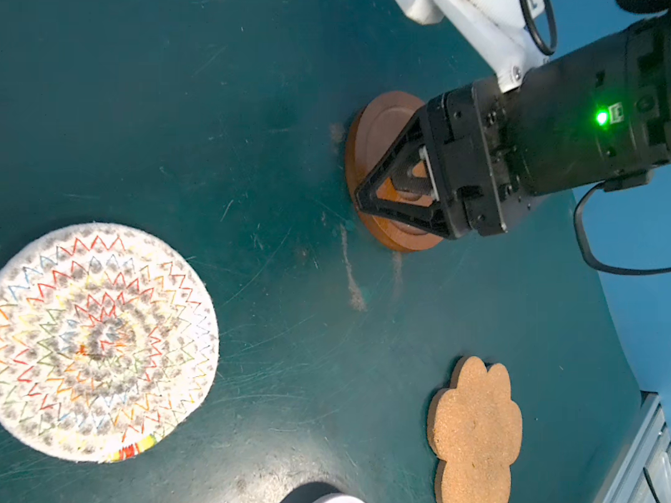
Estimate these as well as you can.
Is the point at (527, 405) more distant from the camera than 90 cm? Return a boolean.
false

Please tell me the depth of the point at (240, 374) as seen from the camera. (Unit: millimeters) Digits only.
225

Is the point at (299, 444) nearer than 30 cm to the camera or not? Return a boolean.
true

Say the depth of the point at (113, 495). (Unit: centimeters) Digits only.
17.6

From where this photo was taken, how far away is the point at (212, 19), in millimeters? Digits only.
250

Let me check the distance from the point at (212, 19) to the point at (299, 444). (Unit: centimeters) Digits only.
23.5

